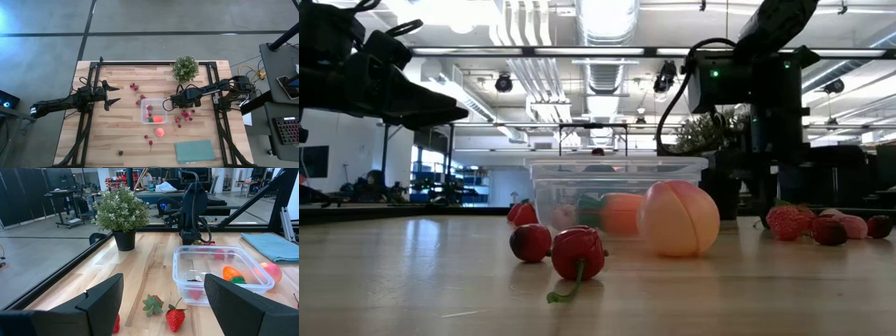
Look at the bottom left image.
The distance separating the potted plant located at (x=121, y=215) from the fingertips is 40 cm.
